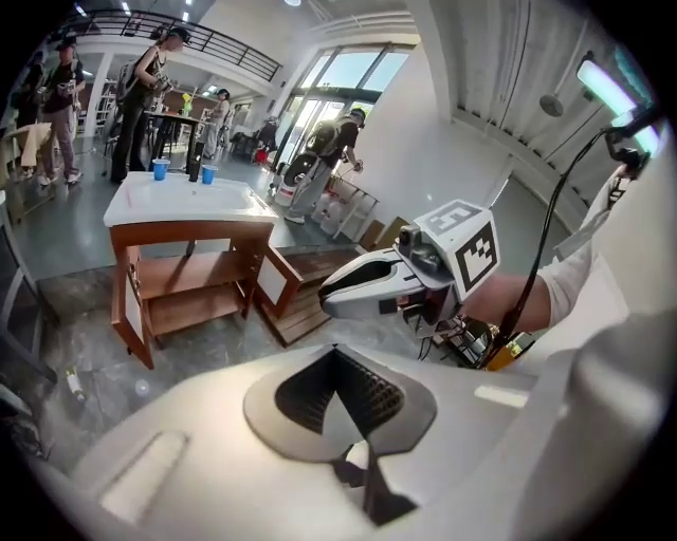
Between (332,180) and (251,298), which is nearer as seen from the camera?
(251,298)

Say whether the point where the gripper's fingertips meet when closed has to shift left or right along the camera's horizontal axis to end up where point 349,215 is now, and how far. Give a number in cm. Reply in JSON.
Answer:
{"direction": "right", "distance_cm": 16.1}

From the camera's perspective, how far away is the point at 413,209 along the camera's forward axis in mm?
2167

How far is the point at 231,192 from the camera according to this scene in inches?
24.91

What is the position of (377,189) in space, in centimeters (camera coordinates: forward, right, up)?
(235.8, 63.1, 124.7)

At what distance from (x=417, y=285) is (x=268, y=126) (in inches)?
211.81

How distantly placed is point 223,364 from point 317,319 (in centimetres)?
72.4

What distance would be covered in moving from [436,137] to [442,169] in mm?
548

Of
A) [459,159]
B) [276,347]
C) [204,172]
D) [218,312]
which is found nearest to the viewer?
[204,172]

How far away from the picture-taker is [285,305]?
0.706m

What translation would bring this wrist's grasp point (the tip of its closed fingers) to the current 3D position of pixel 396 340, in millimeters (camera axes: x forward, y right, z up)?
(1529, 650, -771)

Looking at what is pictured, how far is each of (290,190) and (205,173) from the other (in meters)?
1.849

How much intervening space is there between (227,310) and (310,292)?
710 mm

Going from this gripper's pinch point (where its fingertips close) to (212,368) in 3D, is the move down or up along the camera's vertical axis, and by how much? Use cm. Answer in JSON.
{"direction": "down", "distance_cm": 50.3}

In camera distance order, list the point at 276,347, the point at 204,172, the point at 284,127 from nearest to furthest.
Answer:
the point at 204,172
the point at 276,347
the point at 284,127

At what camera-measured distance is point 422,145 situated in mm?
1918

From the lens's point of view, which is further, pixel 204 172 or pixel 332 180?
pixel 332 180

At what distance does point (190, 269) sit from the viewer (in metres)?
0.600

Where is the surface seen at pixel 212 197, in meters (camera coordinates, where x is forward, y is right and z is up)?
(0.559, -0.548, 0.310)

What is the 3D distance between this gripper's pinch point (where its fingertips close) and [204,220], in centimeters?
54.3

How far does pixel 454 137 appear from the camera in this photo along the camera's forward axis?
166.0cm

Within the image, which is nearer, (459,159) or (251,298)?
(251,298)

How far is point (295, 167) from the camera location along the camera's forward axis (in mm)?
1584

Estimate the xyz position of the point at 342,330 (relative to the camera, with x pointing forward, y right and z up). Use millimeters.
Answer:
(1394, 43, -572)

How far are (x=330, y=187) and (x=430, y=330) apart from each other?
259.4cm

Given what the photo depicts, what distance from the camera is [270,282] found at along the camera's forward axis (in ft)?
2.424

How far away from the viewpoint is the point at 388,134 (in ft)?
6.916
